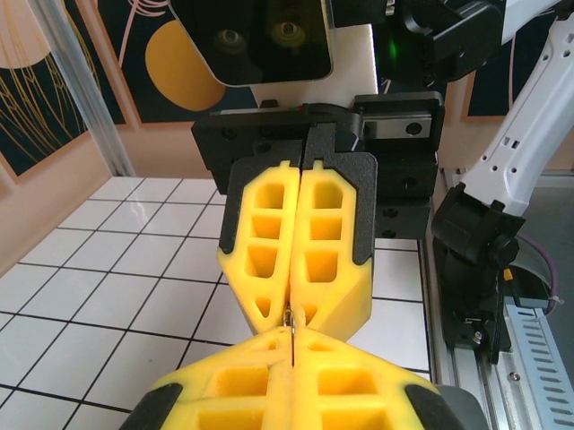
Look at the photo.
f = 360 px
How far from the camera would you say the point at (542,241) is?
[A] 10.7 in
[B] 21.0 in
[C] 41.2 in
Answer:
[B]
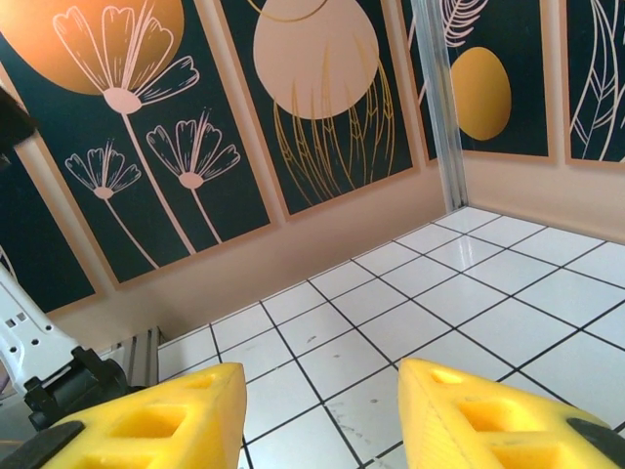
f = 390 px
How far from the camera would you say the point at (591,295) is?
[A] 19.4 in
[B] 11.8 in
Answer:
[A]
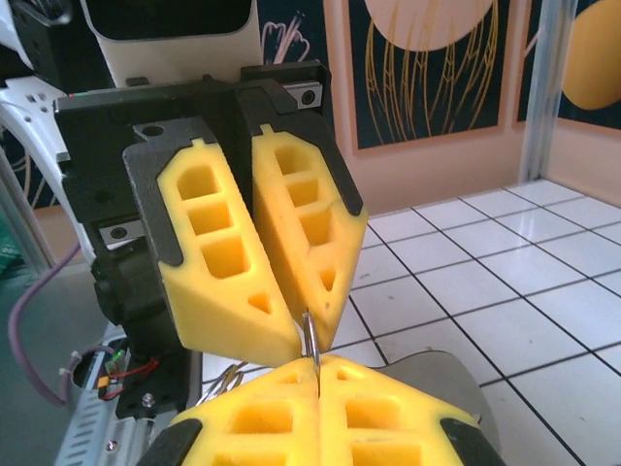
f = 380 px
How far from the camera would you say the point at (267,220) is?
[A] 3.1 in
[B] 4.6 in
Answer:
[B]
